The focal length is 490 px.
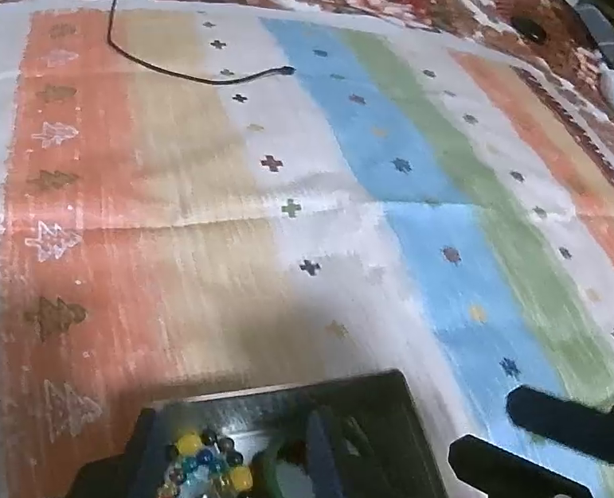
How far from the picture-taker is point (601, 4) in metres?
1.10

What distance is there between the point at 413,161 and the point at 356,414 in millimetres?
314

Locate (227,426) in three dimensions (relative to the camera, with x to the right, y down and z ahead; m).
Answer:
(-0.042, 0.097, 0.253)

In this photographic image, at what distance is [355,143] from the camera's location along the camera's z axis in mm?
498

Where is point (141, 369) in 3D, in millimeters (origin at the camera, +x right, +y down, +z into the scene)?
(-99, 72, 277)

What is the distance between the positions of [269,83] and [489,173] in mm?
274

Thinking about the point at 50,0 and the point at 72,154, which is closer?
the point at 72,154

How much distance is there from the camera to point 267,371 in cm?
30.7

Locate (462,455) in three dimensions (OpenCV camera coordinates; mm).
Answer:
(54, 67, 148)

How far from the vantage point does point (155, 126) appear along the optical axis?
43.2 cm

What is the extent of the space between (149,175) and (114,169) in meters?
0.03

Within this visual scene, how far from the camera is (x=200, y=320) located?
1.034ft

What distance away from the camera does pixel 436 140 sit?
21.99 inches

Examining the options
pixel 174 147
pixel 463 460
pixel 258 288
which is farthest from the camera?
pixel 174 147

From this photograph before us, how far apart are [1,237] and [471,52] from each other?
0.83 metres

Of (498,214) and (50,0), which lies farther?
(50,0)

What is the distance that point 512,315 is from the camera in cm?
41.1

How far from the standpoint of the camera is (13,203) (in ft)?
1.06

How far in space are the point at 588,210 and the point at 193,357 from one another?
1.866 ft

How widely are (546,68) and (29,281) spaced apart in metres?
1.07

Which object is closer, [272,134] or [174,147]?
[174,147]

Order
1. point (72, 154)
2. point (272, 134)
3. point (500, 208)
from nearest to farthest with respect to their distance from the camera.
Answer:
1. point (72, 154)
2. point (272, 134)
3. point (500, 208)

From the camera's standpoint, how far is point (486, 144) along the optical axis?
605 mm
